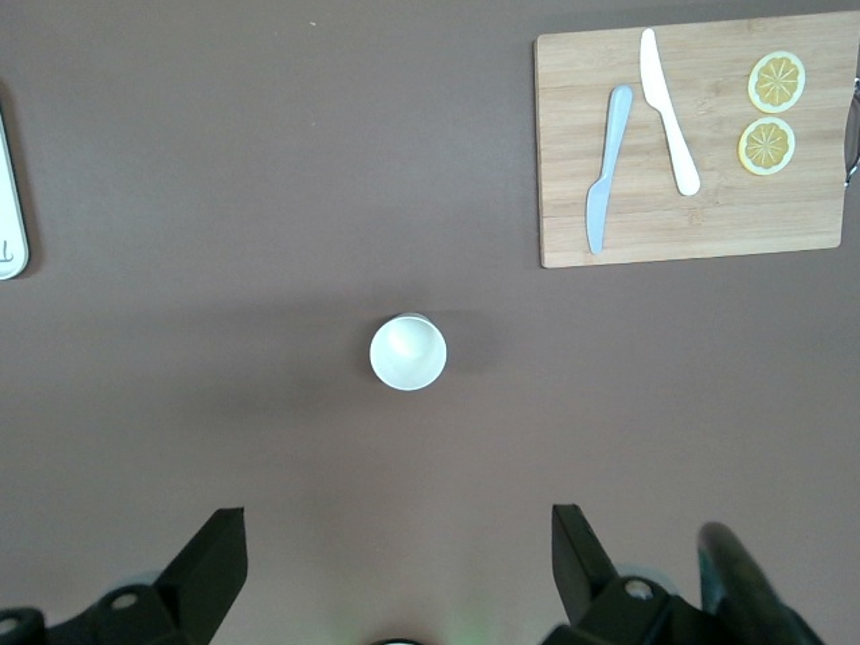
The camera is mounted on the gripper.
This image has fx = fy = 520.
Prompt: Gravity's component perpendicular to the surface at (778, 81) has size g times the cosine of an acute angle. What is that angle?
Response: ~2°.

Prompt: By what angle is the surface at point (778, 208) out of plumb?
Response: ~88°.

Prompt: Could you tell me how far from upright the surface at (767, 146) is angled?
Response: ~88°.

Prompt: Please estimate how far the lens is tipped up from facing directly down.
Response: ~11°.

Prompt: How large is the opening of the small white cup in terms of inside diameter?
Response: ~6.6 cm.

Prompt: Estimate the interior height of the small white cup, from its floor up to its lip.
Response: ~6.9 cm.

